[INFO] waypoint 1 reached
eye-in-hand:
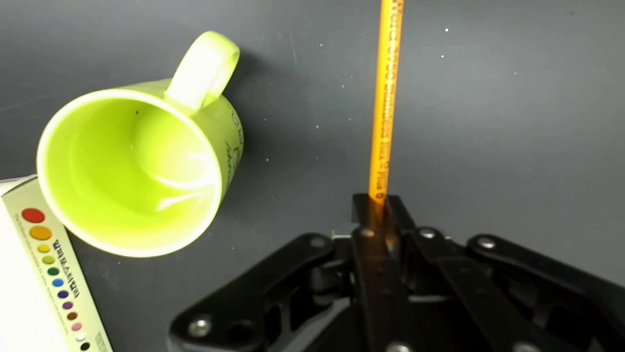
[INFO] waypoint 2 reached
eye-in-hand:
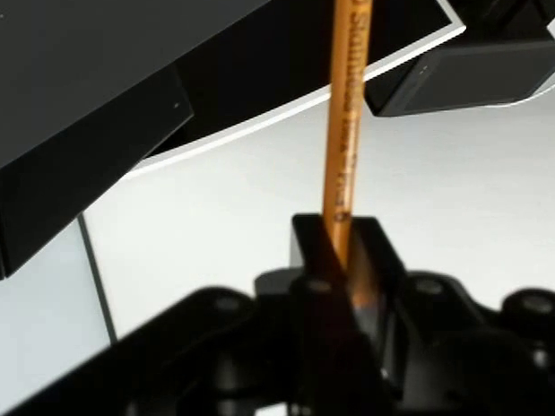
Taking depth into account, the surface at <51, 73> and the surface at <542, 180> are 1346mm apart.
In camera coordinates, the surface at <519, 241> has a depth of 1465mm.
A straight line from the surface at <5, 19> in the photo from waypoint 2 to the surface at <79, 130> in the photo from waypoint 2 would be 527mm long.
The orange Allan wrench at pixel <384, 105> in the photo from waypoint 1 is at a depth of 143mm.
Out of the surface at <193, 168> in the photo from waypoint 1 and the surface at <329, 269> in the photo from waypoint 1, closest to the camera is the surface at <329, 269> in the photo from waypoint 1.
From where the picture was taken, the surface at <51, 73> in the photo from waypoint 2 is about 464mm away.
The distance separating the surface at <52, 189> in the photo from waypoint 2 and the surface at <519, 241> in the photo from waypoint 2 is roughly 996mm.
